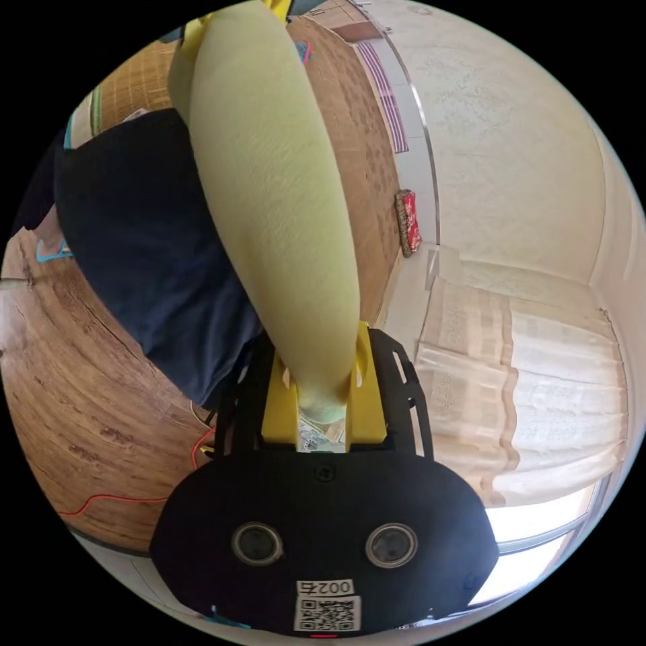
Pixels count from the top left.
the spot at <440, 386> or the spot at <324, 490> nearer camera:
The spot at <324, 490>.
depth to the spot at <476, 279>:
137.3 cm.
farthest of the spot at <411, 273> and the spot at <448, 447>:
The spot at <411, 273>.
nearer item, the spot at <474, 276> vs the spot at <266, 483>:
The spot at <266, 483>.
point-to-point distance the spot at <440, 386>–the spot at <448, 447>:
38.0 cm.
